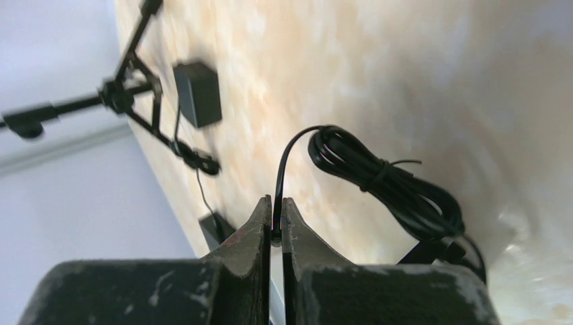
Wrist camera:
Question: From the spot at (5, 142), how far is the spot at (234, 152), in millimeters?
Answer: 644 millimetres

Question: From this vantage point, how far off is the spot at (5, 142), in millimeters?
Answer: 613 millimetres

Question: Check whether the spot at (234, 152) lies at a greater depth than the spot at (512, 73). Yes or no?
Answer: Yes

